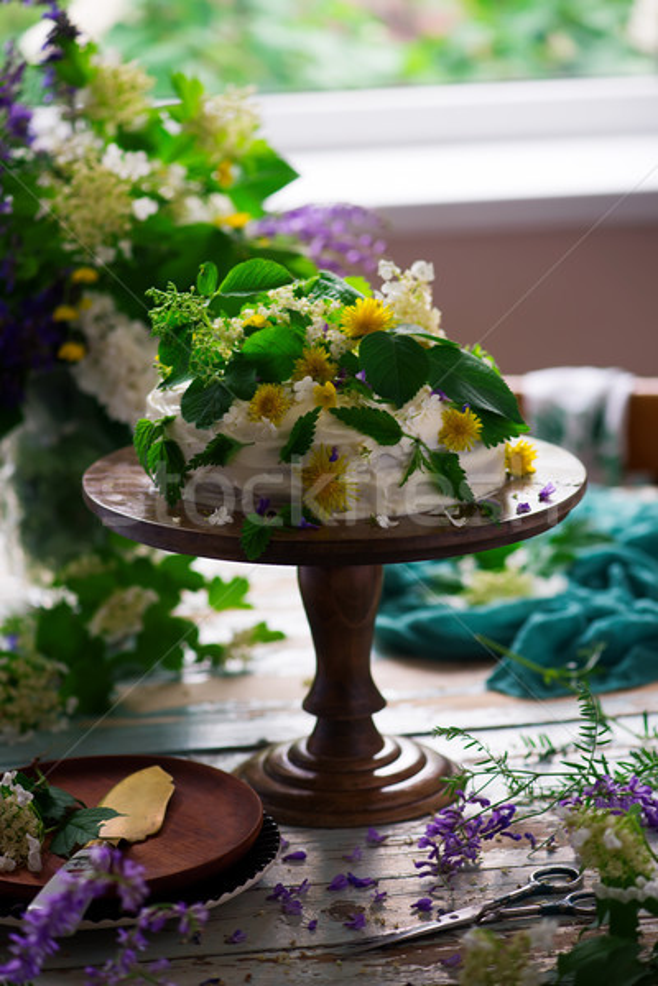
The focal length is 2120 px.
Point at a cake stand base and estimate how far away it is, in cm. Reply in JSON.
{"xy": [349, 784], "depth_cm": 131.6}
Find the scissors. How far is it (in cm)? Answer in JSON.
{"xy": [499, 907], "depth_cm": 116.5}
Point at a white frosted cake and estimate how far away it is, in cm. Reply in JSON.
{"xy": [319, 398], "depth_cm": 120.2}
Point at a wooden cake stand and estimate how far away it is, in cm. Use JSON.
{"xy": [339, 630], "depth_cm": 132.5}
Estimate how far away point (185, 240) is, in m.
1.562
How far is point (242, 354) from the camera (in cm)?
121.4
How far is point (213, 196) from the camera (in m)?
1.634
